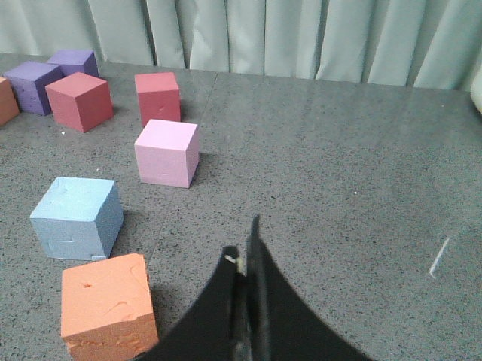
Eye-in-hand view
Forward distance along the tool axis, fingertips to the orange cube near (108, 320)? Reply in plain English. About 11.6cm along the axis.
is the gripper right of the orange cube near (108, 320) yep
